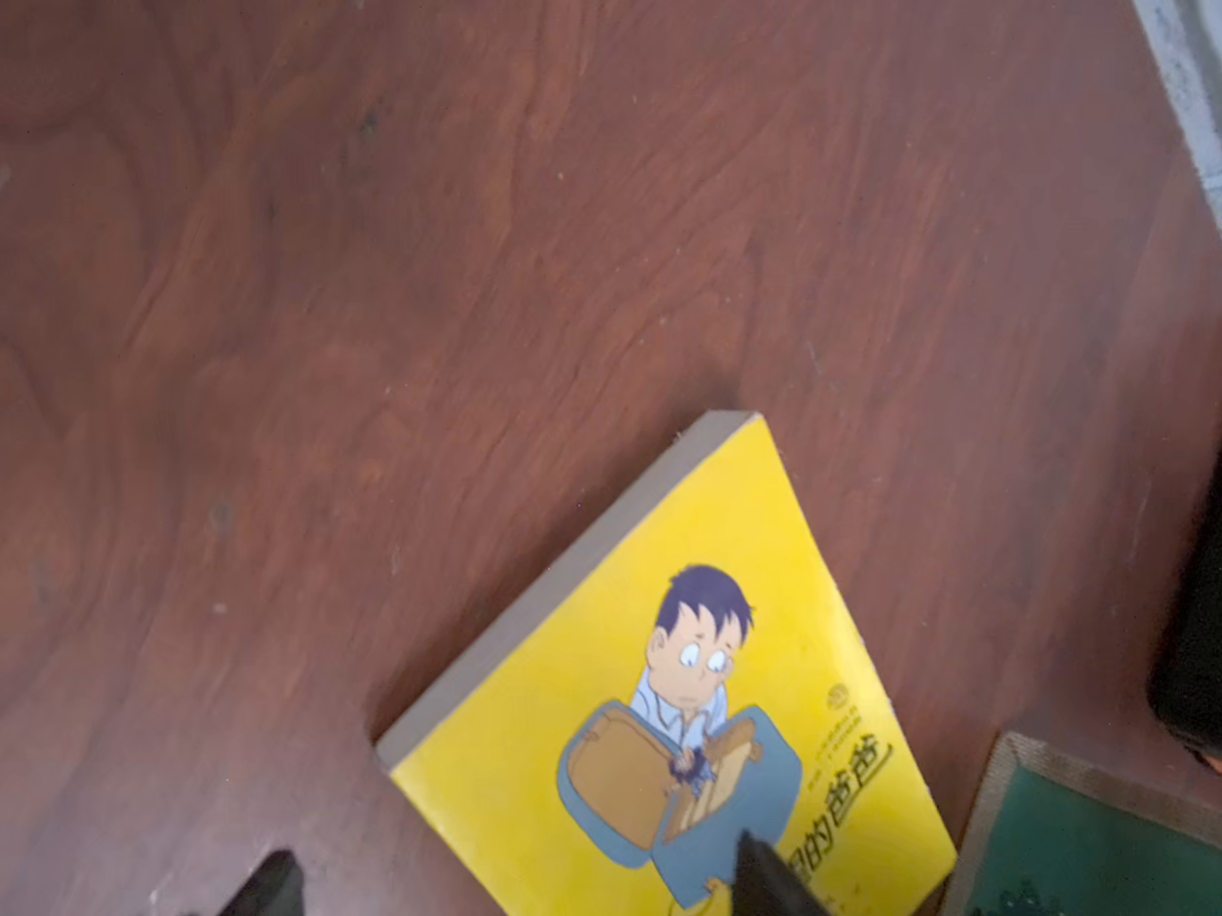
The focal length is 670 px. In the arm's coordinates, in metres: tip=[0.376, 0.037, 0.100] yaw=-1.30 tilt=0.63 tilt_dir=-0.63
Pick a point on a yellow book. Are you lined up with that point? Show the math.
Yellow book: at (662, 713)
Going straight down, the gripper lands at: (357, 664)
Offset right in the picture ~ 0.088 m
Offset up in the picture ~ -0.024 m
Picture right, in the arm's axes = (cos(yaw), sin(yaw)) = (cos(-1.30), sin(-1.30)) = (0.267, -0.964)
Picture up, in the arm's axes = (-sin(yaw), cos(yaw)) = (0.964, 0.267)
Move = offset right * picture right + offset up * picture up = 0.088 * (0.267, -0.964) + (-0.024) * (0.964, 0.267) = (0.000, -0.091) m
Goal = tip + move = (0.376, 0.037) + (0.000, -0.091) = (0.376, -0.054) m
Length of the move = sqrt(0.000**2 + (-0.091)**2) = 0.091 m
Lined up (within 0.02 m)? 0.091 >= 0.02, so no
